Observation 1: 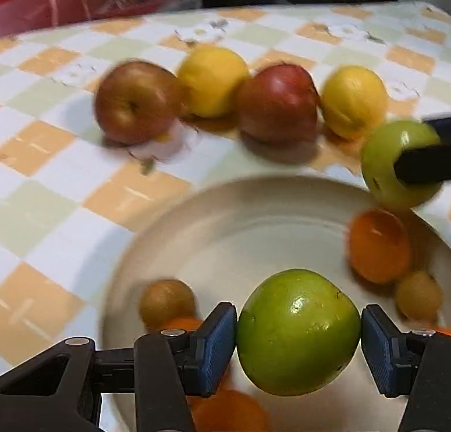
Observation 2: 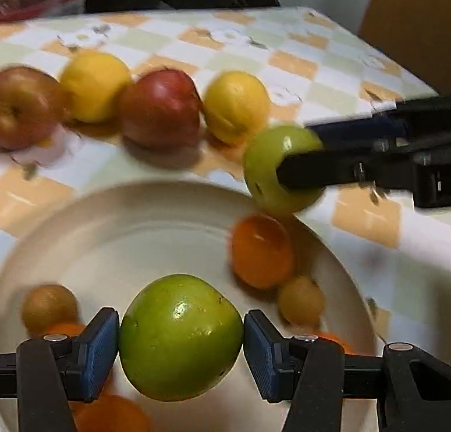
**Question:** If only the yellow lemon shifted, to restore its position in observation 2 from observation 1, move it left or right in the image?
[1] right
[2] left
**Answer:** [2] left

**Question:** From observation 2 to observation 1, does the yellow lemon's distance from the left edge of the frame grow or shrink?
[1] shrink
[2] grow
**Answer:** [2] grow

